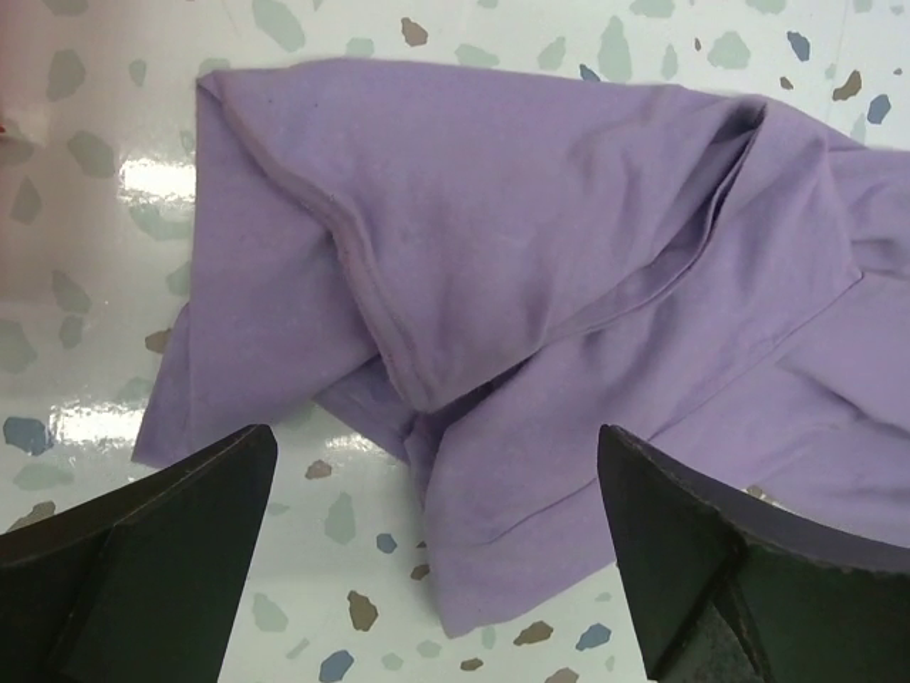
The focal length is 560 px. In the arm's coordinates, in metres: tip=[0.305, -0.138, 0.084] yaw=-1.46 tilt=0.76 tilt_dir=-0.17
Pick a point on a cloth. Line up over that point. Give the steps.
Cloth: pixel (494, 263)
Spot straight below the gripper: (395, 390)
Gap right in the image ≈ 0.038 m
Gap up in the image ≈ 0.048 m
Image right, in the arm's axes = (cos(yaw), sin(yaw)) = (cos(-1.46), sin(-1.46)) = (0.111, -0.994)
Image up, in the arm's axes = (-sin(yaw), cos(yaw)) = (0.994, 0.111)
Move = gap right × image right + gap up × image up = 0.038 × (0.111, -0.994) + 0.048 × (0.994, 0.111) = (0.052, -0.032) m
Goal = tip + move = (0.305, -0.138) + (0.052, -0.032) = (0.357, -0.170) m
Distance to move = √(0.052² + (-0.032)²) = 0.061 m
Lined up before moving (within 0.02 m)? 0.061 ≥ 0.02, so no
